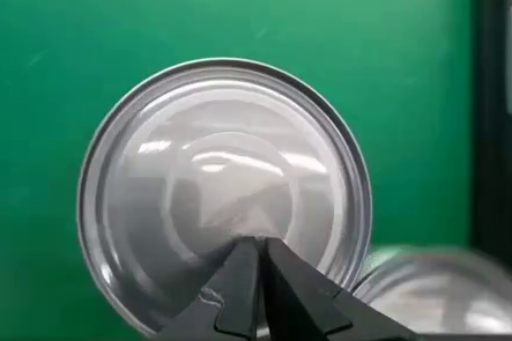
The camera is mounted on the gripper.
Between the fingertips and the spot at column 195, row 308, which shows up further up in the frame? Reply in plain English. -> The fingertips are further up in the frame.
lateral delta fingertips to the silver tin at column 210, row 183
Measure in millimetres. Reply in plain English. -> Best guess: 16mm to the left.
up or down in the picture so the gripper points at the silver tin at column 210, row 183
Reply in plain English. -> I'd say up.
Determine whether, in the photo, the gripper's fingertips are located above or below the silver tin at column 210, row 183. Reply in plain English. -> The gripper's fingertips appear below the silver tin at column 210, row 183 in the photo.
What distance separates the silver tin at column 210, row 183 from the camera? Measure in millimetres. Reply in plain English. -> Looks like 112mm.
